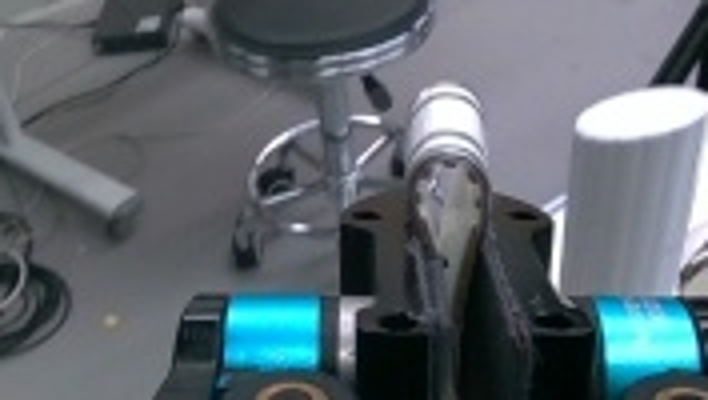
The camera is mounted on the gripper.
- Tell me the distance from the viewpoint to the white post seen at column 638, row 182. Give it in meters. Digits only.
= 0.13
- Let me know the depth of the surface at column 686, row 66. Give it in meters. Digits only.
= 1.51
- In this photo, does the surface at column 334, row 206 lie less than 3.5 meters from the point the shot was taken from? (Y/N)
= Y
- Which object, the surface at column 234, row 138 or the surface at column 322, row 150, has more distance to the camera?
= surface at column 234, row 138
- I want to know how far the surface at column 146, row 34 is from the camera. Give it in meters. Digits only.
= 2.15
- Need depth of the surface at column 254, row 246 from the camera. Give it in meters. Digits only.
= 1.46
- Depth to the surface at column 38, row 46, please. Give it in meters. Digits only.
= 2.23
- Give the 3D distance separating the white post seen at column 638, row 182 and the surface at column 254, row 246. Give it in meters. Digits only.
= 1.34
